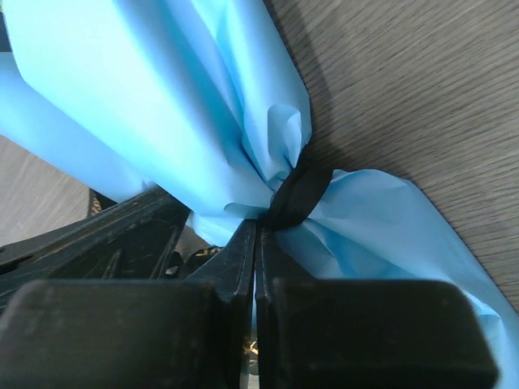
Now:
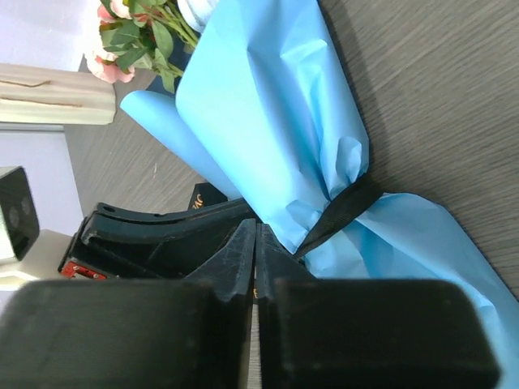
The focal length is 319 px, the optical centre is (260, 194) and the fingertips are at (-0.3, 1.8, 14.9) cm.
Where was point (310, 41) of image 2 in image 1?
out of view
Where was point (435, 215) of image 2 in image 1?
[405, 194]
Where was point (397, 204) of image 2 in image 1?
[356, 185]
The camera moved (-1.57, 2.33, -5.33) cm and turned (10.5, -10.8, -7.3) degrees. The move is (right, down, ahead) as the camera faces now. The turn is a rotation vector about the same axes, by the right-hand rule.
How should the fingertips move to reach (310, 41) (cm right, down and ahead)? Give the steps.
Same point in image 1: out of view, so can't triangulate
Depth ≈ 17.8 cm
Right of the camera = (x − centre x) × depth ÷ focal length = (310 − 260) × 17.8 ÷ 319 = 2.8 cm
Down from the camera = (y − centre y) × depth ÷ focal length = (41 − 194) × 17.8 ÷ 319 = -8.5 cm
From the fingertips = (right, down, depth) − fingertips = (2.8, -8.5, 17.8) − (-0.3, 1.8, 14.9) = (3.1, -10.3, 2.9) cm
Between the fingers? no
